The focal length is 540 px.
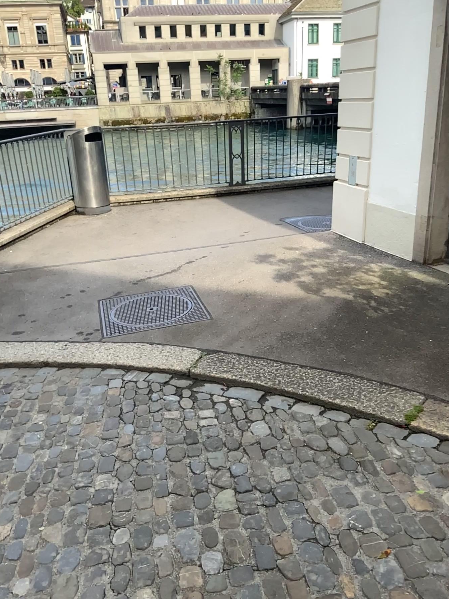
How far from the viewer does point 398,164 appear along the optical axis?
4882 mm

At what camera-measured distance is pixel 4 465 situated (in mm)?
2559

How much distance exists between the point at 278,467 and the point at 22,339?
2359 mm

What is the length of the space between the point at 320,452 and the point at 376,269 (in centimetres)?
268

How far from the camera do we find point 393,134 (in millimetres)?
4955

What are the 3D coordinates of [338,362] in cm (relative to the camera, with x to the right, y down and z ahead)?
(70, 39, 329)

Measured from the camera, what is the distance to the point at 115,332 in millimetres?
3977

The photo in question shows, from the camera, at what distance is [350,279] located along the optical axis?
4642 mm

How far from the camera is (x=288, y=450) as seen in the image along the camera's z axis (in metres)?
2.56

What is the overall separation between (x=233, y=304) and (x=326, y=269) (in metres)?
1.14

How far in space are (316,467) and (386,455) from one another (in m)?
0.33

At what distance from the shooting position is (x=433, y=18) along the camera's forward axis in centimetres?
417

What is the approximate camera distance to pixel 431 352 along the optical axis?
331 centimetres

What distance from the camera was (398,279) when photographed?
14.9ft

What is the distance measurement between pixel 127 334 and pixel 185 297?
74cm

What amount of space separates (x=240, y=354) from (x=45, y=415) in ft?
4.09

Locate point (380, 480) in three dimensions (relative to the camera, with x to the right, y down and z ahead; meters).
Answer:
(0.67, 0.77, 2.29)

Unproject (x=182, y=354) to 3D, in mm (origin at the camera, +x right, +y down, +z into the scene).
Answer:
(-277, 368, 3566)
